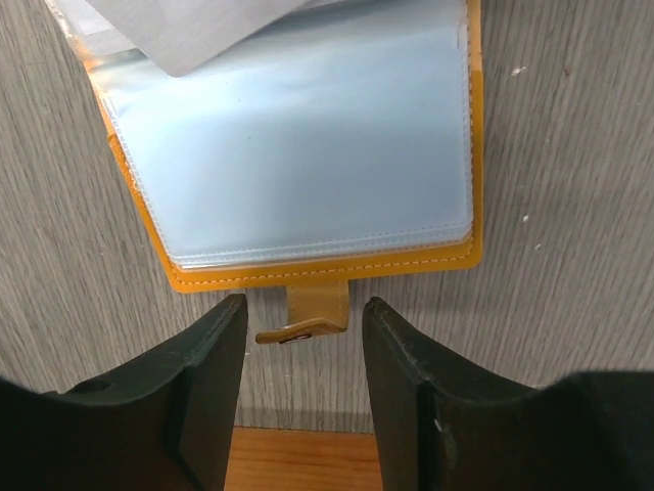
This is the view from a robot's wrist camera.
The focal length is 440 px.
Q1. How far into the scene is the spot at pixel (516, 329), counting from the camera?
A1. 162 millimeters

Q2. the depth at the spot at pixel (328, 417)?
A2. 189 millimeters

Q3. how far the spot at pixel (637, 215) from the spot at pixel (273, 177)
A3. 112 millimeters

